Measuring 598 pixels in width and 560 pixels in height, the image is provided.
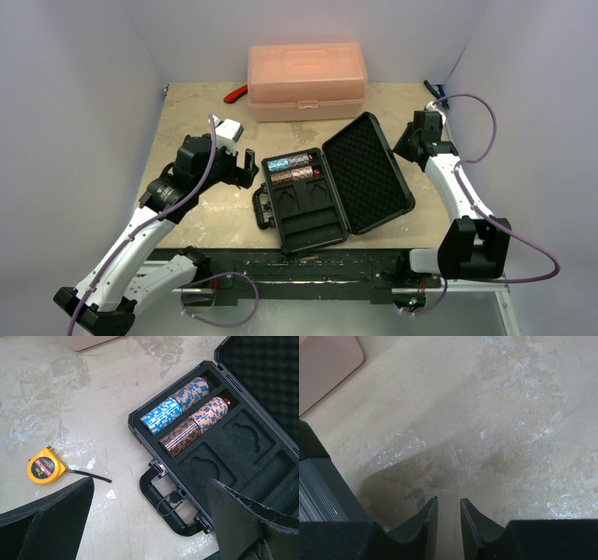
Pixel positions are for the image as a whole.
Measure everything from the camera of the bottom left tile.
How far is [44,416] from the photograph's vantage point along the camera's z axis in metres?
0.41

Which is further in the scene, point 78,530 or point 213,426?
point 213,426

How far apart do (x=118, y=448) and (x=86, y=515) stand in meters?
0.27

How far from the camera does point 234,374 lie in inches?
15.32

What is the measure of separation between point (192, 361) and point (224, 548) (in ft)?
1.42

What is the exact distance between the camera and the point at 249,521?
0.08m

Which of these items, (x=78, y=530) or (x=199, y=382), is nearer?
(x=78, y=530)

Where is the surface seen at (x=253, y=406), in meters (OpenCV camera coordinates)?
(0.201, -0.080, 0.376)

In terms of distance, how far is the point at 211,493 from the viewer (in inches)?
5.26

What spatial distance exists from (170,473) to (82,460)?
0.566 ft

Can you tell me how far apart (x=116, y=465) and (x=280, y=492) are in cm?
31.2

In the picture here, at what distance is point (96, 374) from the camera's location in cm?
43.3

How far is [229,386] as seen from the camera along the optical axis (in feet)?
1.26

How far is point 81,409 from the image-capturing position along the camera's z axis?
0.41 metres

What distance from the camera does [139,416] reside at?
0.36 metres

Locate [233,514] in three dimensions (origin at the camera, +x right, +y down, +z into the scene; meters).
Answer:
(0.040, 0.031, 0.093)

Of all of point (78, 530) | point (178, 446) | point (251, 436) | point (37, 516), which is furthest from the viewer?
point (251, 436)

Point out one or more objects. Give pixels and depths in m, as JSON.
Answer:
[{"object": "yellow tape measure", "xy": [42, 468], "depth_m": 0.367}, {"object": "handle", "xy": [163, 504], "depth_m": 0.359}]
